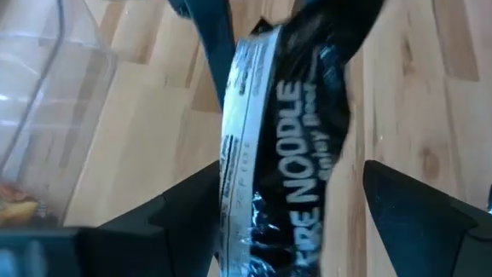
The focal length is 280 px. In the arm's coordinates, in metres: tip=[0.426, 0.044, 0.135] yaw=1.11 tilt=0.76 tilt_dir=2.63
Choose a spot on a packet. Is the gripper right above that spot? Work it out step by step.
Packet: at (290, 124)
Going straight down, the gripper lands at: (300, 174)
Offset right in the picture ≈ -0.007 m
Offset up in the picture ≈ 0.005 m
Picture right, in the arm's axes = (cos(yaw), sin(yaw)) = (cos(1.11), sin(1.11)) = (0.445, 0.896)
Picture up, in the arm's axes = (-sin(yaw), cos(yaw)) = (-0.896, 0.445)
Move = offset right * picture right + offset up * picture up = -0.007 * (0.445, 0.896) + 0.005 * (-0.896, 0.445) = (-0.008, -0.004) m
Goal = tip + move = (0.426, 0.044) + (-0.008, -0.004) = (0.418, 0.040) m
Distance to move = sqrt((-0.008)^2 + (-0.004)^2) = 0.009 m
Lined up (within 0.02 m)? 0.009 < 0.02, so yes
